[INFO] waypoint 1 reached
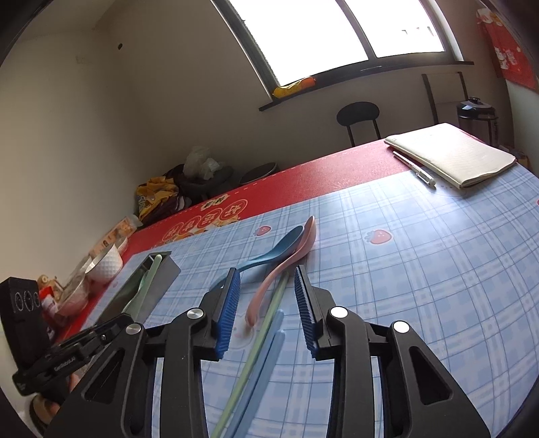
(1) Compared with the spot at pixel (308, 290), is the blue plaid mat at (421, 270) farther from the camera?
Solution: yes
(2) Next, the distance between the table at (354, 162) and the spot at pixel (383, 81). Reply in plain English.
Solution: A string stretched from the table at (354, 162) to the spot at pixel (383, 81) would measure 93.1 cm.
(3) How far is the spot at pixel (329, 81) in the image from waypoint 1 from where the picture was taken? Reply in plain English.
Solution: Seen from the camera, the spot at pixel (329, 81) in the image from waypoint 1 lies at a depth of 91.3 cm.
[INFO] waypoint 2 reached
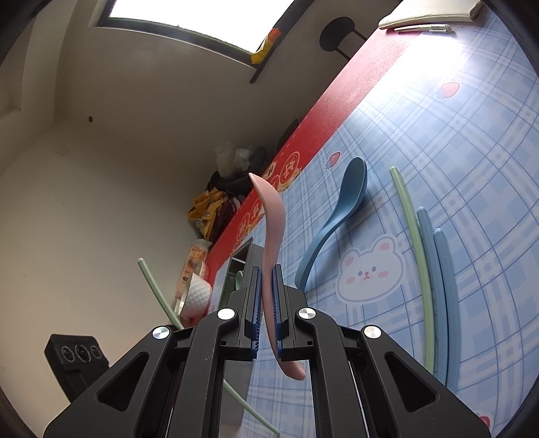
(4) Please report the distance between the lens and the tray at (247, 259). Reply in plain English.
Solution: Relative to the camera, the tray at (247, 259) sits at a depth of 29.2 cm.
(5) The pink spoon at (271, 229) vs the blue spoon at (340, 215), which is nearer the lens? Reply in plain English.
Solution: Of the pink spoon at (271, 229) and the blue spoon at (340, 215), the lower depth value goes to the pink spoon.
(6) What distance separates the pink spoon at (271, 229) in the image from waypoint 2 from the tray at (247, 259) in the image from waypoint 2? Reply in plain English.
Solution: In the real scene, the pink spoon at (271, 229) in the image from waypoint 2 and the tray at (247, 259) in the image from waypoint 2 are separated by 17.3 cm, point to point.
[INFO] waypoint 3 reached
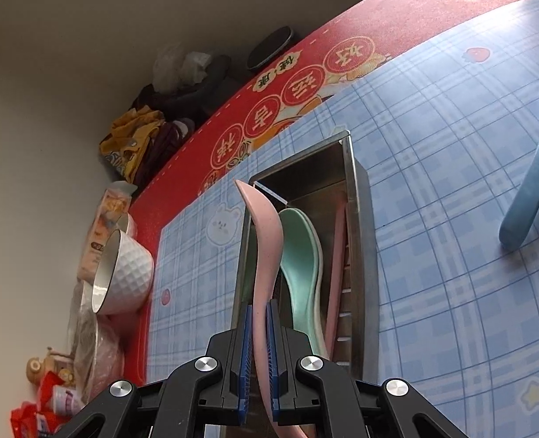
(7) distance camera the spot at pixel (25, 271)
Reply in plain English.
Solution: Measured from the camera, the spot at pixel (25, 271) is 50.6 cm away.
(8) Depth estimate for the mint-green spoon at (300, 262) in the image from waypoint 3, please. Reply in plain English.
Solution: Looking through the camera, the mint-green spoon at (300, 262) in the image from waypoint 3 is about 18.2 cm away.
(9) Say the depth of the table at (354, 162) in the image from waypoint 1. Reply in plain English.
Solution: The camera is separated from the table at (354, 162) in the image from waypoint 1 by 39.3 cm.
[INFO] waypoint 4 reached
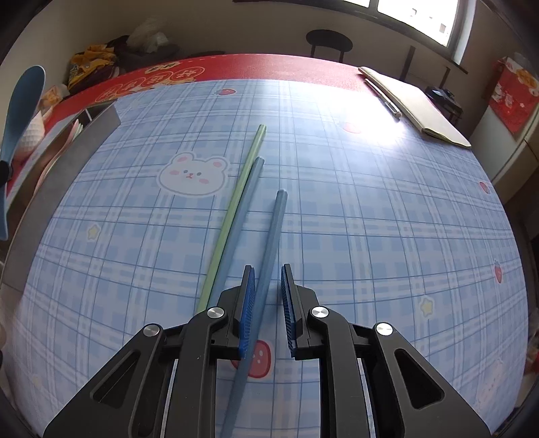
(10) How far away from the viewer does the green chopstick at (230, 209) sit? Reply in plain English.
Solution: Measured from the camera, the green chopstick at (230, 209) is 14.8 cm away.
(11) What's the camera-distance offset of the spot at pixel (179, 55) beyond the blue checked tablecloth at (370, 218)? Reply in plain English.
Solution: Taking the blue checked tablecloth at (370, 218) as the reference, the spot at pixel (179, 55) is farther away by 65.9 cm.
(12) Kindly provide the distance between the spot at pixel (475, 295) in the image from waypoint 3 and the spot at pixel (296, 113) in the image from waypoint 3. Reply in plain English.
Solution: Measured point to point, the spot at pixel (475, 295) in the image from waypoint 3 and the spot at pixel (296, 113) in the image from waypoint 3 are 25.9 cm apart.
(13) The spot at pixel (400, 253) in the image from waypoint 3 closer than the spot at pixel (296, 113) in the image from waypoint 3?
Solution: yes
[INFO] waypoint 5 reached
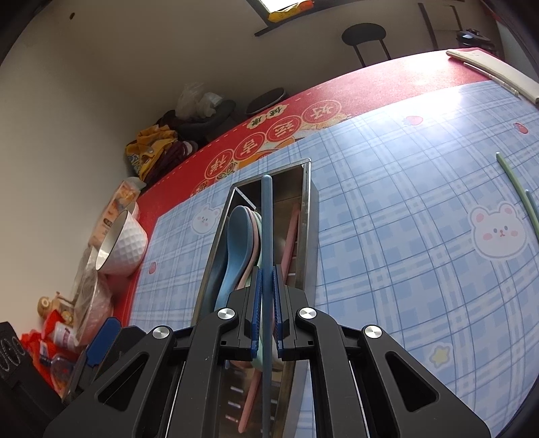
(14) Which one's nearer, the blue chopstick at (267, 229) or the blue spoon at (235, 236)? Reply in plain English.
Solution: Checking the blue chopstick at (267, 229) against the blue spoon at (235, 236), the one with less depth is the blue chopstick.
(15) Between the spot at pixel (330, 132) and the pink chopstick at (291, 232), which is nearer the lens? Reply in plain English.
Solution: When the pink chopstick at (291, 232) and the spot at pixel (330, 132) are compared by distance to the camera, the closer is the pink chopstick at (291, 232).
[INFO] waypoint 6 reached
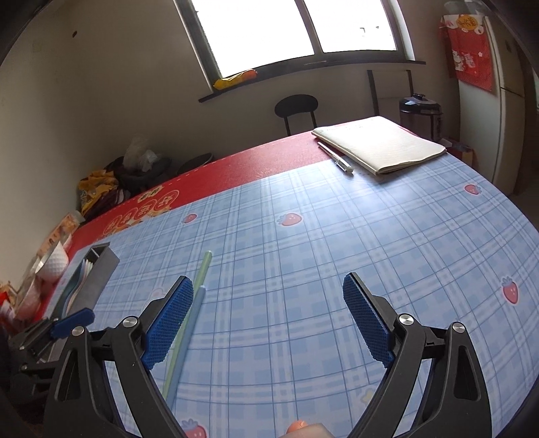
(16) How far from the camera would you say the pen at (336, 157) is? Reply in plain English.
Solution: The pen at (336, 157) has a depth from the camera of 32.8 cm.
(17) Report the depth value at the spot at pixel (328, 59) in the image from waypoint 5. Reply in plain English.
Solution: The range from the camera to the spot at pixel (328, 59) in the image from waypoint 5 is 80.7 cm.
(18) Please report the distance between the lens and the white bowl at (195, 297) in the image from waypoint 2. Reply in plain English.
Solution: The depth at the white bowl at (195, 297) in the image from waypoint 2 is 53.9 cm.
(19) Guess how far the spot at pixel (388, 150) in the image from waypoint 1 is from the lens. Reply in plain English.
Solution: The spot at pixel (388, 150) in the image from waypoint 1 sits 36.5 cm from the camera.
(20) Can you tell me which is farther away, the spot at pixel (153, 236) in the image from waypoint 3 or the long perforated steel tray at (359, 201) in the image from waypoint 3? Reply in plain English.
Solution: In terms of distance to the camera, between the spot at pixel (153, 236) in the image from waypoint 3 and the long perforated steel tray at (359, 201) in the image from waypoint 3 the larger belongs to the spot at pixel (153, 236) in the image from waypoint 3.
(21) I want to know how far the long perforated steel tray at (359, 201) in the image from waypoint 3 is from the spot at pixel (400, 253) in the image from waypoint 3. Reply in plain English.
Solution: Straight-line distance, the long perforated steel tray at (359, 201) in the image from waypoint 3 to the spot at pixel (400, 253) in the image from waypoint 3: 4.3 cm.
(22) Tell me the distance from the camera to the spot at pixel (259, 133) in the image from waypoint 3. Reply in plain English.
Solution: Seen from the camera, the spot at pixel (259, 133) in the image from waypoint 3 lies at a depth of 33.9 cm.
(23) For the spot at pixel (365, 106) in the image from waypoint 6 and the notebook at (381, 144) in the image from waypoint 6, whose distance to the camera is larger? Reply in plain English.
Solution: Of the spot at pixel (365, 106) in the image from waypoint 6 and the notebook at (381, 144) in the image from waypoint 6, the more remote from the camera is the spot at pixel (365, 106) in the image from waypoint 6.
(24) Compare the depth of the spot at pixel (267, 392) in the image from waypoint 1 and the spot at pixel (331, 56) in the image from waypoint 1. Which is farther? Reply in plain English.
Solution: Between the spot at pixel (267, 392) in the image from waypoint 1 and the spot at pixel (331, 56) in the image from waypoint 1, the one lying at greater depth is the spot at pixel (331, 56) in the image from waypoint 1.
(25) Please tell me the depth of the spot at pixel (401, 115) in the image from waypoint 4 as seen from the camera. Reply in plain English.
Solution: Relative to the camera, the spot at pixel (401, 115) in the image from waypoint 4 sits at a depth of 25.9 cm.
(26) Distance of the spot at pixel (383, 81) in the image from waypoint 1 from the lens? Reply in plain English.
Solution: By my estimate, the spot at pixel (383, 81) in the image from waypoint 1 is 82.7 cm from the camera.
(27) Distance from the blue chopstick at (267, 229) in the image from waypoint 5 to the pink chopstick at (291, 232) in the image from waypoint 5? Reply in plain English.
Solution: The pink chopstick at (291, 232) in the image from waypoint 5 and the blue chopstick at (267, 229) in the image from waypoint 5 sit about 7.6 cm from each other.
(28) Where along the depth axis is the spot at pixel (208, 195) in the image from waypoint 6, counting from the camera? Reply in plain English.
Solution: The spot at pixel (208, 195) in the image from waypoint 6 has a depth from the camera of 38.6 cm.
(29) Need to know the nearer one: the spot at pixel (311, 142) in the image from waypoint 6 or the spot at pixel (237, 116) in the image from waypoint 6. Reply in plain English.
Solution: Between the spot at pixel (311, 142) in the image from waypoint 6 and the spot at pixel (237, 116) in the image from waypoint 6, the lens is nearest to the spot at pixel (311, 142) in the image from waypoint 6.
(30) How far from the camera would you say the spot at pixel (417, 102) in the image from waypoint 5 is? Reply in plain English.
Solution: From the lens, the spot at pixel (417, 102) in the image from waypoint 5 is about 19.7 cm away.
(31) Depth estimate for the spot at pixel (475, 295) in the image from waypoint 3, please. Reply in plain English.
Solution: Looking through the camera, the spot at pixel (475, 295) in the image from waypoint 3 is about 11.0 cm away.
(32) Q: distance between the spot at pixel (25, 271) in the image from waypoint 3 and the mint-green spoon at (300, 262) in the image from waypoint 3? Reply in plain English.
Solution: Measured point to point, the spot at pixel (25, 271) in the image from waypoint 3 and the mint-green spoon at (300, 262) in the image from waypoint 3 are 76.2 cm apart.
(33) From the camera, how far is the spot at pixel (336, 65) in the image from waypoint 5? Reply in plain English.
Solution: The spot at pixel (336, 65) in the image from waypoint 5 sits 82.9 cm from the camera.
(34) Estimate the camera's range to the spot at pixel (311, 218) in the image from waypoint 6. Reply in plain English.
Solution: The range from the camera to the spot at pixel (311, 218) in the image from waypoint 6 is 24.3 cm.
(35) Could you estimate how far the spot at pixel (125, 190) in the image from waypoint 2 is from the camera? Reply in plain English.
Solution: From where the picture was taken, the spot at pixel (125, 190) in the image from waypoint 2 is about 104.7 cm away.
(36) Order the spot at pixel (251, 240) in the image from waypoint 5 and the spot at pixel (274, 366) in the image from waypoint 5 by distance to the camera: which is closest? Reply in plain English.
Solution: Of the spot at pixel (251, 240) in the image from waypoint 5 and the spot at pixel (274, 366) in the image from waypoint 5, the one in front from the camera's view is the spot at pixel (274, 366) in the image from waypoint 5.
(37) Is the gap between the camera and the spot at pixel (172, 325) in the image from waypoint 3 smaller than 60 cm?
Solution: yes
